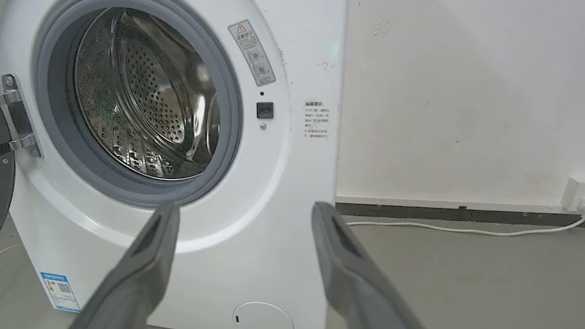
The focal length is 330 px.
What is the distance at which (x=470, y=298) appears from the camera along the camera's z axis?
78.9 cm

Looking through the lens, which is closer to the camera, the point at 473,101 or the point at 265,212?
the point at 265,212

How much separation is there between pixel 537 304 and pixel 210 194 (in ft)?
2.483

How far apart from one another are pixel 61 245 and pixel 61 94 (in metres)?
0.289

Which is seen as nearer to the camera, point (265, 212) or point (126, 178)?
point (265, 212)

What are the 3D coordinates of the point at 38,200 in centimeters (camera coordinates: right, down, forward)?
(-46.0, 6.3, 53.4)

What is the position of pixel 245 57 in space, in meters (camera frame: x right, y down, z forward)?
(-0.061, -0.135, 0.427)

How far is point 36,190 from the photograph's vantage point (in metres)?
0.526

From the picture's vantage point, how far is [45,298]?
724 millimetres

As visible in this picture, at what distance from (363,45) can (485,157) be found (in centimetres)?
45.0

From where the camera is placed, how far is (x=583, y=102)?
0.914 m

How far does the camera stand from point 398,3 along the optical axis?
0.861 metres

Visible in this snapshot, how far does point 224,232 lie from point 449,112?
70.6cm

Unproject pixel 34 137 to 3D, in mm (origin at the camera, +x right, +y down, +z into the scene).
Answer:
(-434, -49, 502)

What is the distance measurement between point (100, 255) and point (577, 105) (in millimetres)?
1149

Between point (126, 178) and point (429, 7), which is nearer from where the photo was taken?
point (126, 178)

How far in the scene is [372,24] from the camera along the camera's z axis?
883 millimetres

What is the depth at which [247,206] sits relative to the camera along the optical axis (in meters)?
0.510

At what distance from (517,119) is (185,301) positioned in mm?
921

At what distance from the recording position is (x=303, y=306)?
562mm

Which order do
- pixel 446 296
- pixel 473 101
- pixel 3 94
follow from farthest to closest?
pixel 473 101, pixel 446 296, pixel 3 94

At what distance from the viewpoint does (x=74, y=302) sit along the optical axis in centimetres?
63.3

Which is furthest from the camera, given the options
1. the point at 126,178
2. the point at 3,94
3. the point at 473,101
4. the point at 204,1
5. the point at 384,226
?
the point at 384,226
